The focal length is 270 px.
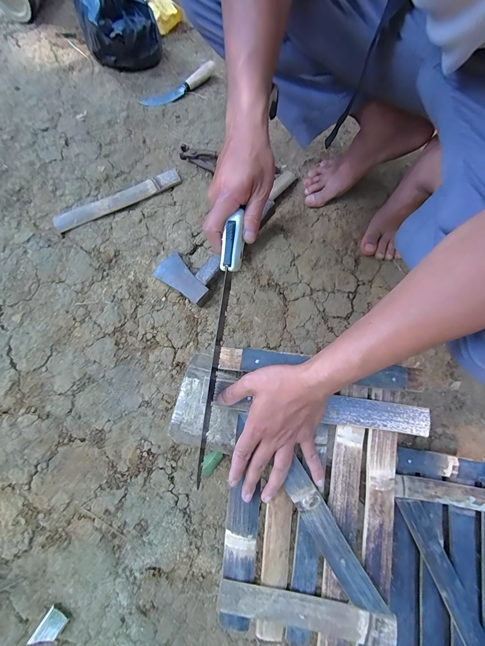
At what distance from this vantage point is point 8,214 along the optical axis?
564 millimetres

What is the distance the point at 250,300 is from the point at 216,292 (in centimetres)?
7.0

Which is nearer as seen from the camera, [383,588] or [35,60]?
[383,588]

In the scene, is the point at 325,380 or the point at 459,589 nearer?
the point at 325,380

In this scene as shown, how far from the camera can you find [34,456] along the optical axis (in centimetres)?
43.5

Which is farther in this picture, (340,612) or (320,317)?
(320,317)

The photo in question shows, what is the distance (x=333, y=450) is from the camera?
1.139 ft

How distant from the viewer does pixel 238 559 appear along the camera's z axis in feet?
1.058

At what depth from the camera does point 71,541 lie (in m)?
0.404

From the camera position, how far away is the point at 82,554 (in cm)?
40.0

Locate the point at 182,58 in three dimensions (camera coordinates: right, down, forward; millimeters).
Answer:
(-154, -670, 727)

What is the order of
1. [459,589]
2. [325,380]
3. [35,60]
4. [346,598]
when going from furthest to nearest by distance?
1. [35,60]
2. [459,589]
3. [346,598]
4. [325,380]

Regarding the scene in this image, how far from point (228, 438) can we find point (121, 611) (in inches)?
13.41

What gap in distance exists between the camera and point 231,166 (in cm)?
32.8

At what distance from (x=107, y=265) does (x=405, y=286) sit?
0.518 metres

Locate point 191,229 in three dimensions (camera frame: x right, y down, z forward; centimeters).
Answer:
(-10.8, -19.2, 57.4)

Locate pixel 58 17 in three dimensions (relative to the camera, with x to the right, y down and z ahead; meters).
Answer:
(-0.487, -0.801, 0.747)

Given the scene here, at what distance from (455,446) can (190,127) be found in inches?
33.89

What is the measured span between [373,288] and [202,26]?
0.524 metres

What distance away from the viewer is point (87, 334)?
0.504 meters

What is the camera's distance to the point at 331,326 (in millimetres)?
513

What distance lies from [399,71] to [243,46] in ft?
0.749

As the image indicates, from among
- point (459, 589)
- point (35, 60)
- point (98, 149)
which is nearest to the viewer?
point (459, 589)
